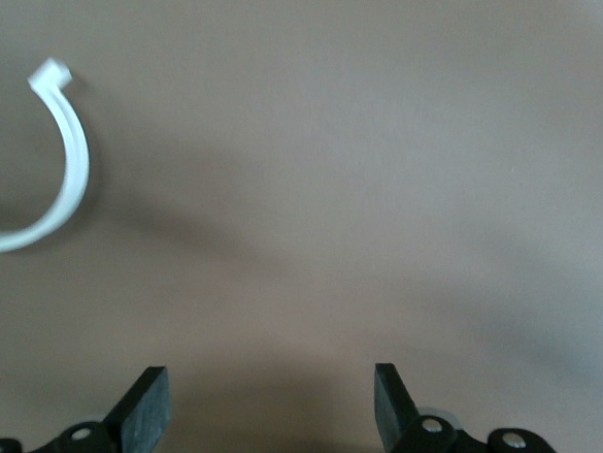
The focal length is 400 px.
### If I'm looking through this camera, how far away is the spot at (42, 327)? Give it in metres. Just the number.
0.370

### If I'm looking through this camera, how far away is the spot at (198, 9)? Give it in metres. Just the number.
0.323

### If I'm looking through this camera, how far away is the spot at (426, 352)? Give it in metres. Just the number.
0.426

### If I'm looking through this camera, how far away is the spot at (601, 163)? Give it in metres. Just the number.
0.399

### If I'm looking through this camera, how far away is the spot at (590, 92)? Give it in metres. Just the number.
0.381

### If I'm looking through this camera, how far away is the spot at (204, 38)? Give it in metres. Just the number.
0.329

